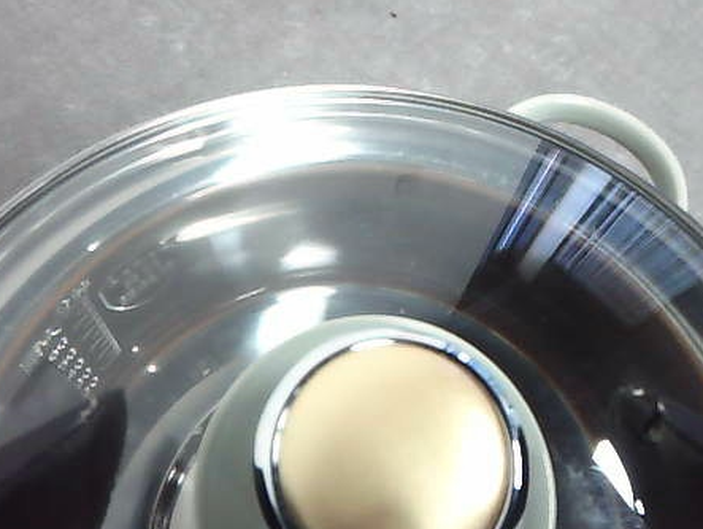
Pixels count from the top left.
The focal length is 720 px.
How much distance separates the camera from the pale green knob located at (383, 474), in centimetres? About 12 cm
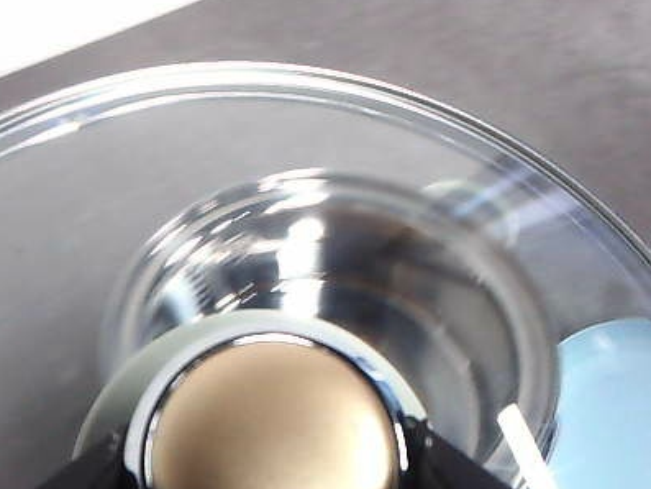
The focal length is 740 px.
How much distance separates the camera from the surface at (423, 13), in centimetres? About 82 cm
